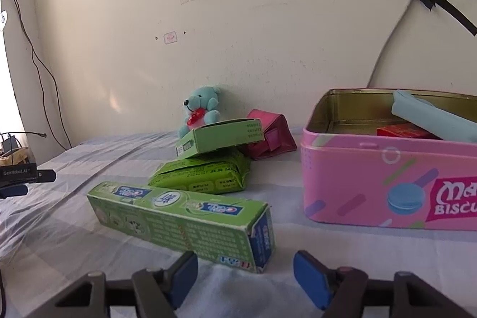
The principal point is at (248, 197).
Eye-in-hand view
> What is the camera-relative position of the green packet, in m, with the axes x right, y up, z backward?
[-0.047, 0.023, -0.268]
